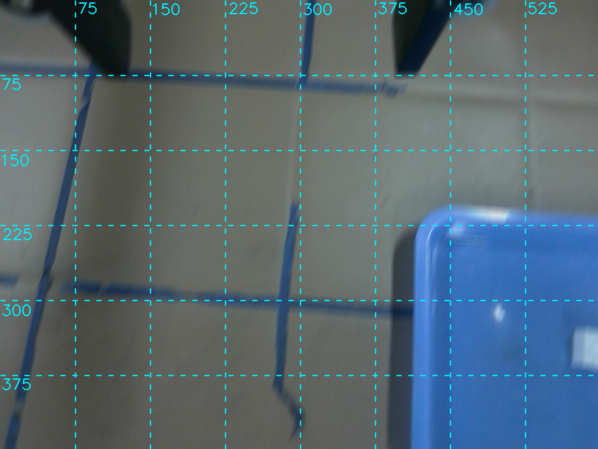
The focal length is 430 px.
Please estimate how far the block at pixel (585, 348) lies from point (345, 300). Around 224 millimetres
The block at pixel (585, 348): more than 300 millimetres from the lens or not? Yes
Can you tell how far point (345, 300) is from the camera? Around 417 millimetres
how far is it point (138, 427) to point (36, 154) Around 298 millimetres
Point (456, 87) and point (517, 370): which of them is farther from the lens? Point (456, 87)
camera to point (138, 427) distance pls Around 391 millimetres
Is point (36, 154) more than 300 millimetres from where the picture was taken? Yes
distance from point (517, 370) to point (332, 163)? Around 267 millimetres
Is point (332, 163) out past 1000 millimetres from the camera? No
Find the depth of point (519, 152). Around 454 millimetres
